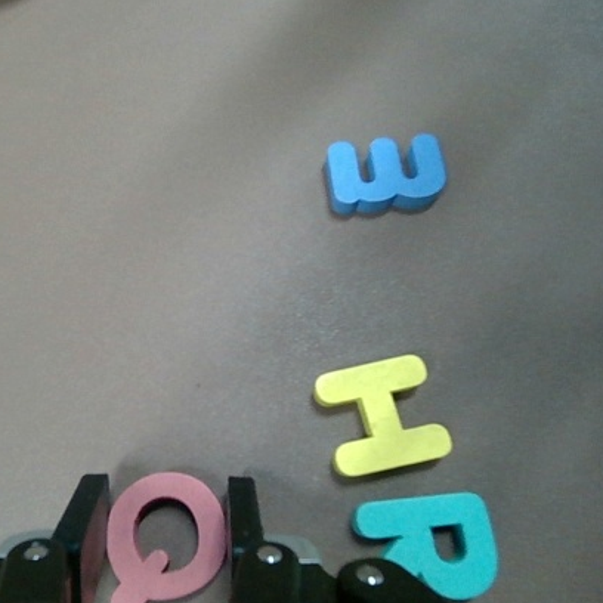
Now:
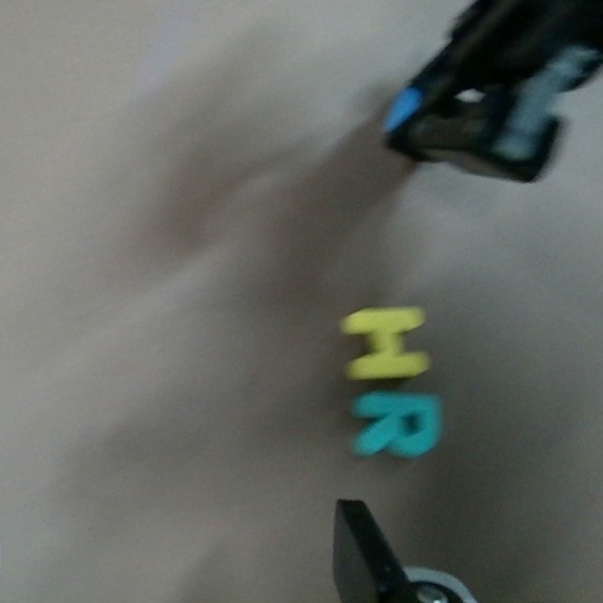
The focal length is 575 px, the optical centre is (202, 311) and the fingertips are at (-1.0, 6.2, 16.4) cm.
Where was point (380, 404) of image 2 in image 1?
[394, 511]
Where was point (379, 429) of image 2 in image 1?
[400, 551]
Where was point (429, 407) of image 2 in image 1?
[467, 512]
